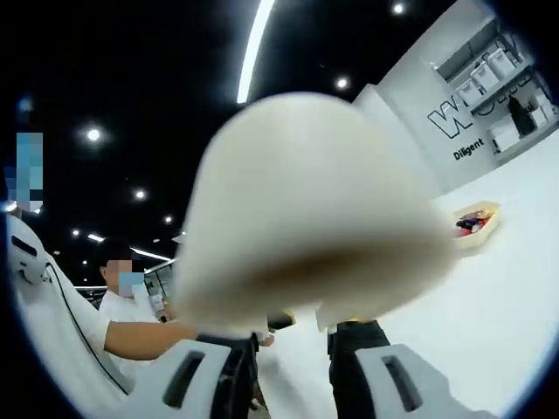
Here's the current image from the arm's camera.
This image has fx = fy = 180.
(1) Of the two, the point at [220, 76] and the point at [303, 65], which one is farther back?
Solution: the point at [303, 65]
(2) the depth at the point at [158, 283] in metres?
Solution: approximately 4.42 meters
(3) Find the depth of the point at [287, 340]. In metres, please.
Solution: approximately 0.29 meters
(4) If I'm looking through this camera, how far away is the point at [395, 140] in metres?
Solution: approximately 2.16 meters
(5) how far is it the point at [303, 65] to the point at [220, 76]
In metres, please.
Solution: approximately 1.14 meters
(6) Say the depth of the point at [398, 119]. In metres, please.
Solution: approximately 1.98 meters
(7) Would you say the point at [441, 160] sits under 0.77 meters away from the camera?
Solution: nope
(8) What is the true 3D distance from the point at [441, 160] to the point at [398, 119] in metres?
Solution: approximately 0.84 meters
